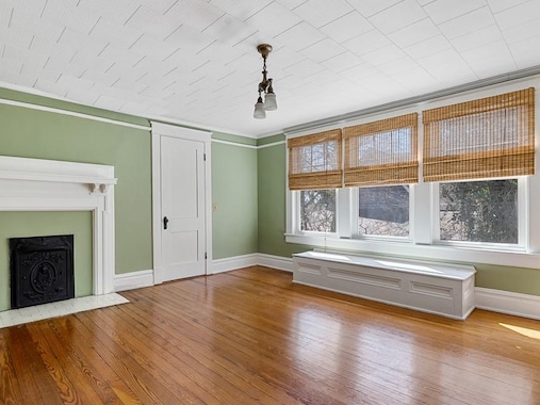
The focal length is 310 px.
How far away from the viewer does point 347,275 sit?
4.09 m

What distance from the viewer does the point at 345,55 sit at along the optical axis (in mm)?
2879

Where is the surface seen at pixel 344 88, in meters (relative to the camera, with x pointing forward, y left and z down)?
(3.69, -0.86, -1.32)

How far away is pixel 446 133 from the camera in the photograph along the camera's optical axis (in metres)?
3.83

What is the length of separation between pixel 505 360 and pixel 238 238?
13.4 ft

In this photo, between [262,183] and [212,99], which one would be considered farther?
[262,183]

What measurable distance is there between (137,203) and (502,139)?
4520mm

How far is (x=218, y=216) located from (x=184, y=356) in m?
3.20

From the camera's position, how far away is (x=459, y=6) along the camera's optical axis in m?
2.24

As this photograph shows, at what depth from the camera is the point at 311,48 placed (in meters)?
2.71

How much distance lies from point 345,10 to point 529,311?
11.3 feet

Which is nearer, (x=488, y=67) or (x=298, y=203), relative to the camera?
(x=488, y=67)

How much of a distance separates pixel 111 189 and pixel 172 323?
6.76 feet

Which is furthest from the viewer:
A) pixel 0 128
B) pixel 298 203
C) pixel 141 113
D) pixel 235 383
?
pixel 298 203

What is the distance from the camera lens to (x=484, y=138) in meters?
3.58

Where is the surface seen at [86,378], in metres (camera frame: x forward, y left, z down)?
(2.00, 1.26, 1.21)

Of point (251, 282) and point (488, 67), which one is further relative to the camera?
point (251, 282)

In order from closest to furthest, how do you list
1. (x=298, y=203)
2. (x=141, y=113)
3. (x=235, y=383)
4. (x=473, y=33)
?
(x=235, y=383) → (x=473, y=33) → (x=141, y=113) → (x=298, y=203)

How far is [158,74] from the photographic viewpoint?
3114mm

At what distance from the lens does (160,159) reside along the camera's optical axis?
4593 mm

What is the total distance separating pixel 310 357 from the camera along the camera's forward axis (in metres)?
2.40

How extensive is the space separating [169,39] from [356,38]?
1.52 m

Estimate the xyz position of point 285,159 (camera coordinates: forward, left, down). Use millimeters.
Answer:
(5568, -269, -770)
